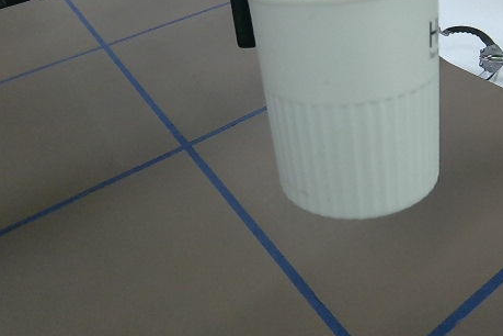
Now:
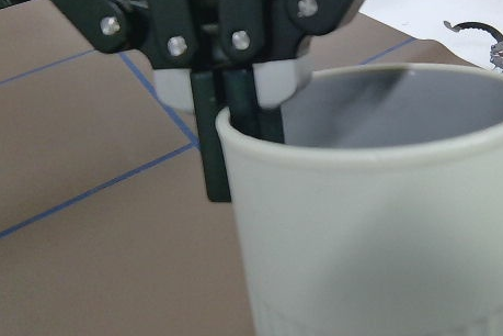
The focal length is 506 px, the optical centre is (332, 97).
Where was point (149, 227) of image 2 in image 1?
[138, 230]
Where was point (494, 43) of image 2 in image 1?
[483, 47]
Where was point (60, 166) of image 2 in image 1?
[51, 169]
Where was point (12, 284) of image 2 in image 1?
[1, 287]
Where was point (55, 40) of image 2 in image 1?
[47, 42]
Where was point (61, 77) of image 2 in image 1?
[53, 80]
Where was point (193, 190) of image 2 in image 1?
[182, 193]
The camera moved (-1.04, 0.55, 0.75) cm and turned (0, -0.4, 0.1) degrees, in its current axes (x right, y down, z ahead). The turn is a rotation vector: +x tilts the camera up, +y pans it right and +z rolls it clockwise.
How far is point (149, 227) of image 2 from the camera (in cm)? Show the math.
In image 1: (138, 230)
Lens distortion: small
With the camera's turn undone = (138, 230) rotated by (0, 0.4, -0.1) degrees = (142, 230)
Parallax in x = 142 - 149 = -7 px, too small to triangulate
Depth ≈ 55.4 cm
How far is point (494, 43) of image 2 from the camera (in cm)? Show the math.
In image 1: (483, 47)
Lens distortion: small
With the camera's turn undone = (483, 47) rotated by (0, 0.4, -0.1) degrees = (487, 47)
Parallax in x = 487 - 494 = -7 px, too small to triangulate
Depth ≈ 92.7 cm
